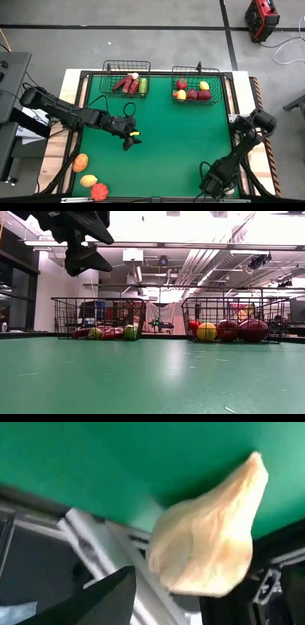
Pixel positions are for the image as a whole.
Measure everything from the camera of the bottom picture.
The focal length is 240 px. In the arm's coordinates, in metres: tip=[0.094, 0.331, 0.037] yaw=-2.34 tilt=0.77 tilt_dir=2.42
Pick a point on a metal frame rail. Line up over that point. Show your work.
Metal frame rail: pixel (160, 613)
Spot straight below the gripper: (206, 494)
Offset right in the picture ≈ -0.026 m
Offset up in the picture ≈ -0.022 m
Picture right, in the arm's axes = (cos(yaw), sin(yaw)) = (cos(-2.34), sin(-2.34)) = (-0.696, -0.718)
Picture up, in the arm's axes = (-sin(yaw), cos(yaw)) = (0.718, -0.696)
Move = offset right × picture right + offset up × picture up = -0.026 × (-0.696, -0.718) + (-0.022) × (0.718, -0.696) = (0.002, 0.034) m
New position = tip + move = (0.094, 0.331) + (0.002, 0.034) = (0.096, 0.365) m
Length of the move = √(0.002² + 0.034²) = 0.034 m
Lined up already (within 0.02 m)? 0.034 ≥ 0.02, so no
